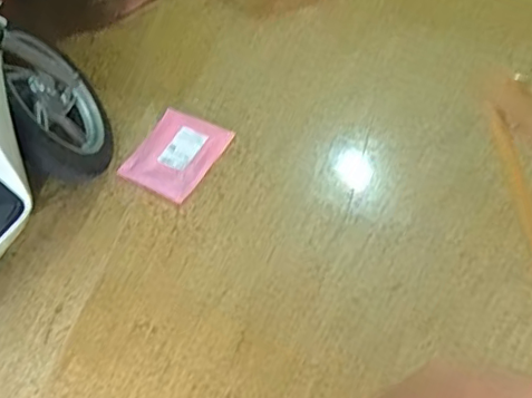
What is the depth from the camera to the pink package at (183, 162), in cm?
195.1
